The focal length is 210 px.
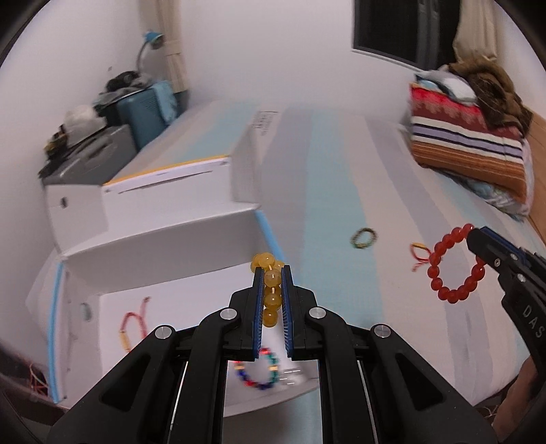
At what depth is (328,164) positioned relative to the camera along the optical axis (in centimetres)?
64.7

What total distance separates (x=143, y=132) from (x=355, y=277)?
3.424 ft

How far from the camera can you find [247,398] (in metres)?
0.203

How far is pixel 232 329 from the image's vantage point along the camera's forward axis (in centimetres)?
6.9

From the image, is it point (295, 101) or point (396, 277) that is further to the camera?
point (295, 101)

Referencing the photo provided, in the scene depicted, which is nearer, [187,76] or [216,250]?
[216,250]

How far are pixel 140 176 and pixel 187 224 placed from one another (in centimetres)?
27.7

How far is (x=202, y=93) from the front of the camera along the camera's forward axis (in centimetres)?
105.4

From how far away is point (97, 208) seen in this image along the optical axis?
35.6cm

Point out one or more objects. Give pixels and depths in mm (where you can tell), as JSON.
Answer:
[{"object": "open white box", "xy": [160, 307], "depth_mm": 287}, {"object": "multicoloured bead bracelet", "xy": [259, 371]}, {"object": "red-and-yellow cord", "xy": [420, 254]}, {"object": "striped bedspread", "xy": [341, 177], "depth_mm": 592}, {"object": "yellow bead bracelet", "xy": [270, 289]}, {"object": "green bracelet", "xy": [364, 237]}]

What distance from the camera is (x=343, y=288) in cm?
32.6

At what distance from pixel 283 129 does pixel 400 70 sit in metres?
0.833

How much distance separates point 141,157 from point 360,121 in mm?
1071

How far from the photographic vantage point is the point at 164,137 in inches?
31.27

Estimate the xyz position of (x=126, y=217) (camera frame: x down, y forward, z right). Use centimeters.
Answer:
(-1.6, 41.7, -35.0)

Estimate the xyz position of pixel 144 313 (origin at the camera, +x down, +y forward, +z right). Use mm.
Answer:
(146, 276, -207)

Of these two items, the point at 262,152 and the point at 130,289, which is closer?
the point at 130,289

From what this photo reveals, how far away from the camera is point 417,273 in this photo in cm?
33.8
